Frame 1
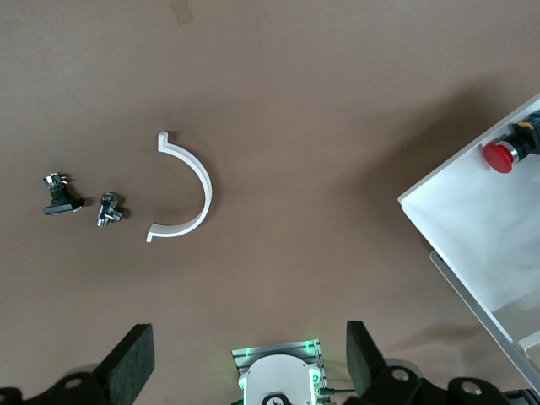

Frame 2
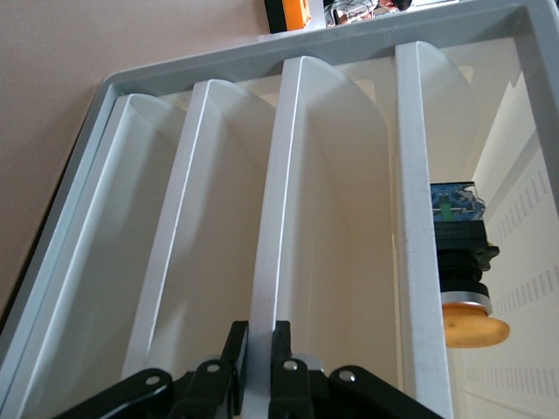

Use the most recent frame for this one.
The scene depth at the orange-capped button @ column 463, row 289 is 6.0 inches.
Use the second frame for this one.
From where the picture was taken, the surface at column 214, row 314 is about 8.5 inches away.
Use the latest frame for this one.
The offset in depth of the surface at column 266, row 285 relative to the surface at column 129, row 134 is -3.3 inches.
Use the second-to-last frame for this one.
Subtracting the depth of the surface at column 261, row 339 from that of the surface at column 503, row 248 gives -8.4 inches.
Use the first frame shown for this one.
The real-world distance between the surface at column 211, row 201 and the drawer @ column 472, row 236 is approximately 15.9 inches.
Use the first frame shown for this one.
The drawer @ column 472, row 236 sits 18.6 inches from the camera.
